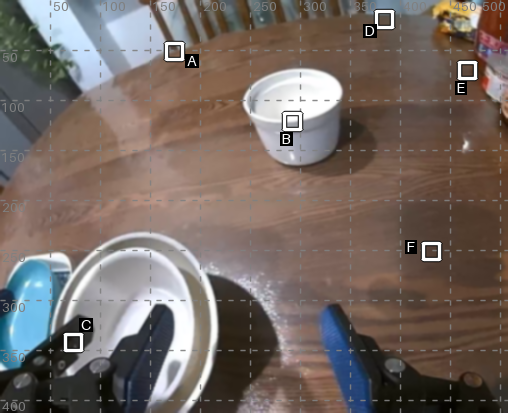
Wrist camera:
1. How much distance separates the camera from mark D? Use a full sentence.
The camera is separated from mark D by 43.4cm.
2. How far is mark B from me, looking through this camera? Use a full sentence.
In this image, the depth of mark B is roughly 21.0cm.
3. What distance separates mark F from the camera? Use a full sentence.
Along the camera's viewing axis, mark F is 18.7cm out.
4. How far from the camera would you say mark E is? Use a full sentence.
Mark E lies at roughly 29.9cm from the camera.
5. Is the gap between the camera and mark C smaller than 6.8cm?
No
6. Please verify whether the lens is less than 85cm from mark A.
Yes
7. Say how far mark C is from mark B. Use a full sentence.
The estimated distance from mark B to mark C is 20.6cm.
